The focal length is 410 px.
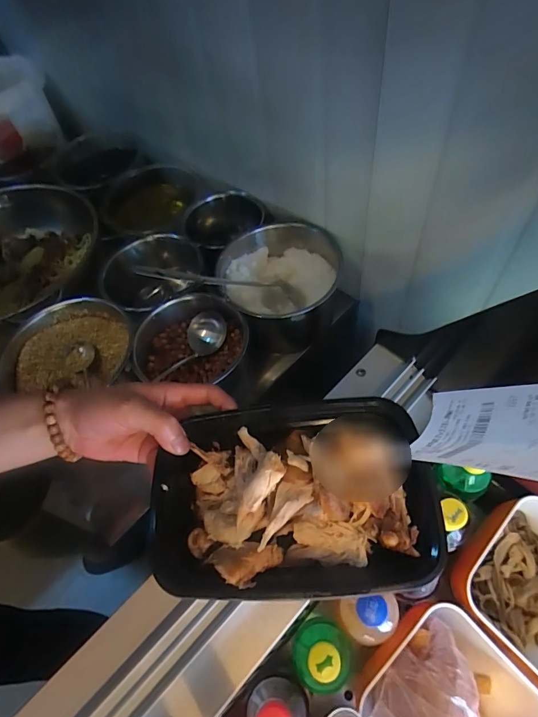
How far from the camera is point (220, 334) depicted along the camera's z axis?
565 mm

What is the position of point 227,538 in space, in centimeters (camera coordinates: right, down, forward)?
(-3.0, 13.4, 30.0)

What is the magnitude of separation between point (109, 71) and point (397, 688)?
3.227 ft

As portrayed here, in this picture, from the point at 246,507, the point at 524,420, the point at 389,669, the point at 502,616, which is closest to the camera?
the point at 524,420

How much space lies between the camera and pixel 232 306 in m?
0.556

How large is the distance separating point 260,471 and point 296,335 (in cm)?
37.0

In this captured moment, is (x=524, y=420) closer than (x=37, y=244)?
Yes

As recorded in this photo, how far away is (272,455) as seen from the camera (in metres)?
0.310

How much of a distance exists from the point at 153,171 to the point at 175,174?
0.151ft

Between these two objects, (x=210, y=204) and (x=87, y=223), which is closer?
(x=210, y=204)

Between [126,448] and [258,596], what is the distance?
17.6 cm

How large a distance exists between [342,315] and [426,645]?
459mm

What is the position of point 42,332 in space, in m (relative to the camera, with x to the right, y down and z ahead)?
(-0.324, -0.037, 0.596)

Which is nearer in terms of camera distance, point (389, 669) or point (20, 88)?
point (389, 669)

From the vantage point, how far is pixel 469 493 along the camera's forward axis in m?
0.463

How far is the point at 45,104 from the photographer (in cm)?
94.3

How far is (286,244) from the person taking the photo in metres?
0.663

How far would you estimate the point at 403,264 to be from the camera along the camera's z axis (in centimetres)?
56.6

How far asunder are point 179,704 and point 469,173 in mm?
707

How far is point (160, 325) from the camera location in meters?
0.600

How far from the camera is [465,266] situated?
0.498 metres

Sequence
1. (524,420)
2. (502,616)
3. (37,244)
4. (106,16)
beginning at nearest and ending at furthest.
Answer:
(524,420)
(502,616)
(106,16)
(37,244)

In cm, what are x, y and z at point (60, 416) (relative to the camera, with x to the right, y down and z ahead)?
(-17.4, 4.9, 34.7)
